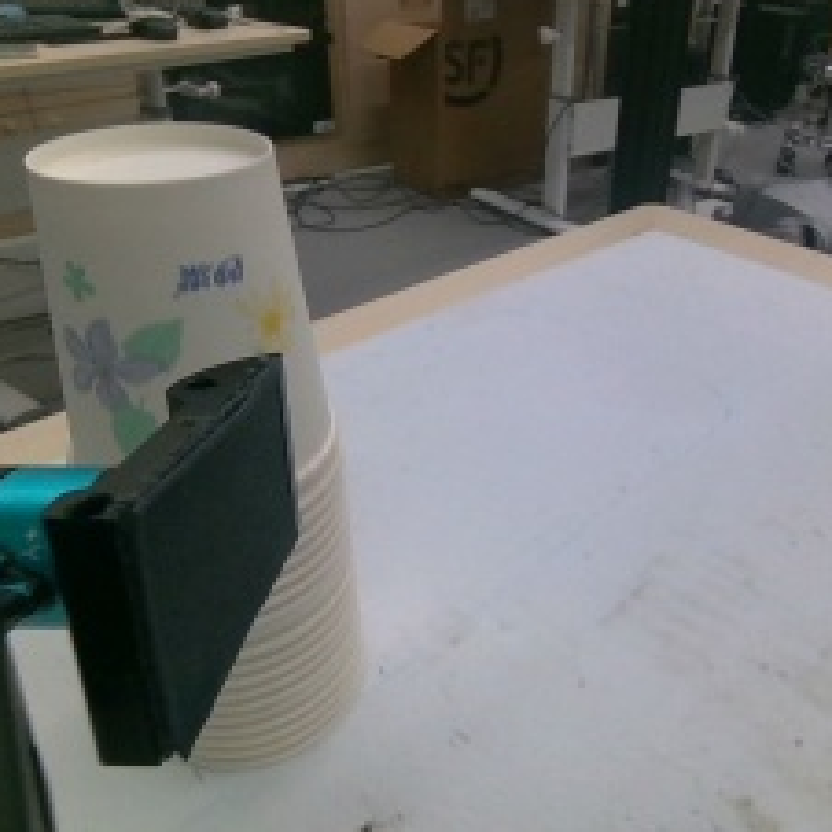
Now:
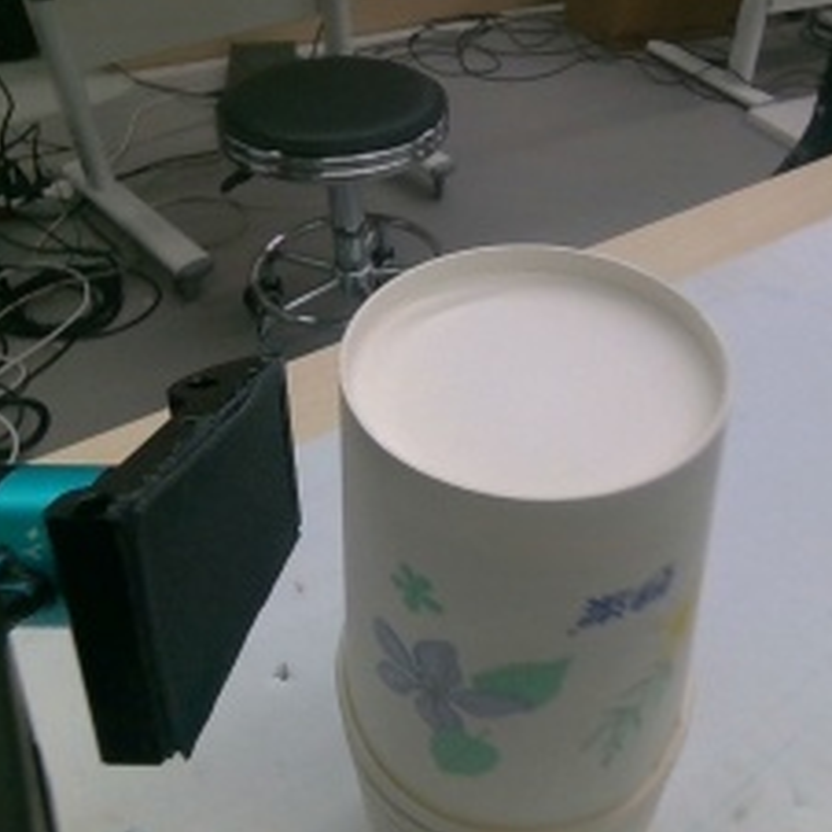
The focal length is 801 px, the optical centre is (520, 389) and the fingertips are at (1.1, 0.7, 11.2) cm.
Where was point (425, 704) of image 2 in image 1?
[102, 389]
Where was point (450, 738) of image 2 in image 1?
[123, 416]
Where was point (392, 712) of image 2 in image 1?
[90, 412]
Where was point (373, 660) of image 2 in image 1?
[70, 371]
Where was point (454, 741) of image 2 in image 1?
[126, 418]
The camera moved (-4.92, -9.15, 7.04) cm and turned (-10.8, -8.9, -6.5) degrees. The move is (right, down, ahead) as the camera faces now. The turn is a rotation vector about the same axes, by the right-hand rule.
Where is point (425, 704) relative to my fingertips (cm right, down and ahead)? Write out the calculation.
In image 1: (102, 389)
Lens distortion: small
Without the rotation = (102, 389) rotated by (10.8, 8.9, 6.5) degrees = (253, 202)
Parallax in y = 202 - 704 = -502 px
Pixels from centre = 202 - 389 = -187 px
Depth = (focal length × move down - pixels from centre × move ahead) / parallax = (801 × (-9.15) - (-187) × 7.04) / (-502) = (-7329.15 - (-1316.48)) / (-502) = -6012.67 / (-502) = 12.0 cm
Right of the camera = (x - centre x) × depth / focal length = (425 - 520) × 12.0 / 801 = -1.4 cm
Down from the camera = (y - centre y) × depth / focal length = (704 - 389) × 12.0 / 801 = 4.7 cm
Offset = (right, down, depth) - fingertips = (-1.4, 4.7, 12.0) - (1.1, 0.7, 11.2) = (-2.5, 4.0, 0.8) cm
Is that point where the fingertips would close? no
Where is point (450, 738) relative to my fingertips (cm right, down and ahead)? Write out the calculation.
In image 1: (123, 416)
Lens distortion: small
Without the rotation = (123, 416) rotated by (10.8, 8.9, 6.5) degrees = (271, 230)
Parallax in y = 230 - 738 = -508 px
Pixels from centre = 230 - 389 = -159 px
Depth = (focal length × move down - pixels from centre × move ahead) / parallax = (801 × (-9.15) - (-159) × 7.04) / (-508) = (-7329.15 - (-1119.36)) / (-508) = -6209.79 / (-508) = 12.2 cm
Right of the camera = (x - centre x) × depth / focal length = (450 - 520) × 12.2 / 801 = -1.1 cm
Down from the camera = (y - centre y) × depth / focal length = (738 - 389) × 12.2 / 801 = 5.3 cm
Offset = (right, down, depth) - fingertips = (-1.1, 5.3, 12.2) - (1.1, 0.7, 11.2) = (-2.2, 4.6, 1.0) cm
Is that point where the fingertips would close? no
